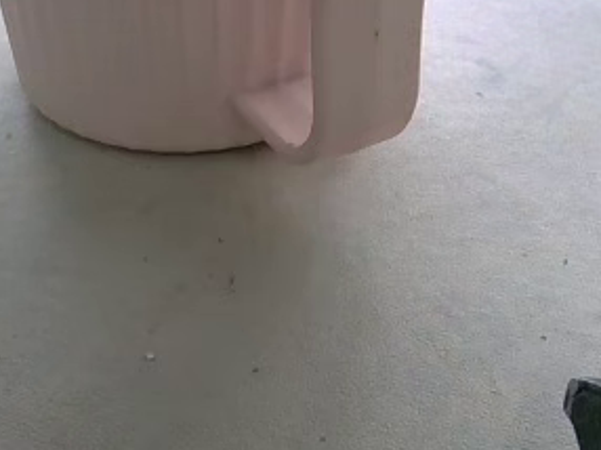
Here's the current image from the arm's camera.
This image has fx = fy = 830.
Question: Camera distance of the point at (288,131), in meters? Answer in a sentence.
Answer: Along the camera's viewing axis, the point at (288,131) is 0.143 meters out.

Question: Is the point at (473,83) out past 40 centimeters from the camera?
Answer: No

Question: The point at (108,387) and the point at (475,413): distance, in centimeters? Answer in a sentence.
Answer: The direct distance between the point at (108,387) and the point at (475,413) works out to 5.2 centimeters.

